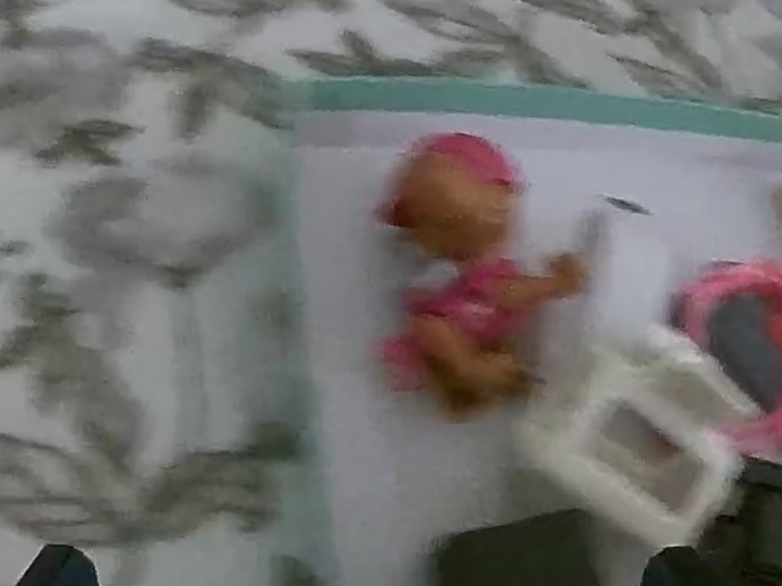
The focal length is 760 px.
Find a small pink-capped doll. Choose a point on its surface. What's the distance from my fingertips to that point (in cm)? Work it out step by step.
Where the fingertips would meet: at (363, 547), depth ~ 13.1 cm
Small pink-capped doll: at (452, 197), depth ~ 19.6 cm
Ahead = object depth - fingertip depth = 19.6 - 13.1 = 6.5 cm
Right of the fingertips ~ 2.3 cm
Down from the fingertips ~ -7.5 cm
Straight-line distance = sqrt(ahead**2 + right**2 + down**2) = sqrt(6.5**2 + 2.3**2 + (-7.5)**2) = 10.2 cm
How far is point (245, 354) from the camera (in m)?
0.21
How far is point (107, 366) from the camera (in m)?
0.20
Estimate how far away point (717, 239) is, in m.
0.26
